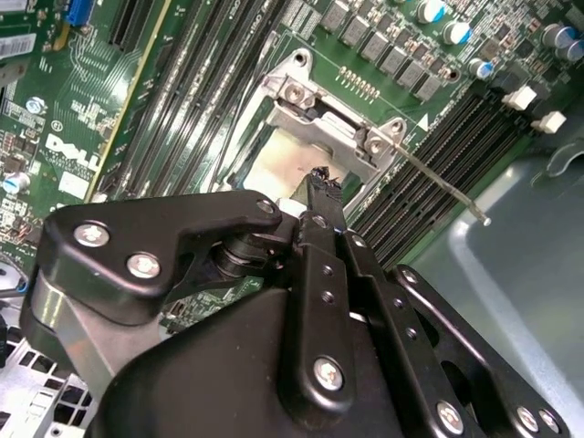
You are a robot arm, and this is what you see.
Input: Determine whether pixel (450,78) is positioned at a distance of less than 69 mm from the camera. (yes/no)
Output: No.
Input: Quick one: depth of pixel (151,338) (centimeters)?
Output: Along the camera's viewing axis, pixel (151,338) is 7 cm out.
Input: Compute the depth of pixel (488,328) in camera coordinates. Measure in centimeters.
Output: The z-distance from the camera to pixel (488,328) is 16 cm.
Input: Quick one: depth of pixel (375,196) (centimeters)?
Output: Measured from the camera, pixel (375,196) is 19 cm away.
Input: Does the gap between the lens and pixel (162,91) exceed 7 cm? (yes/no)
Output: Yes.
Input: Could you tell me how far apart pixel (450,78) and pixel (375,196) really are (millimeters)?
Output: The straight-line distance between pixel (450,78) and pixel (375,196) is 66 mm.
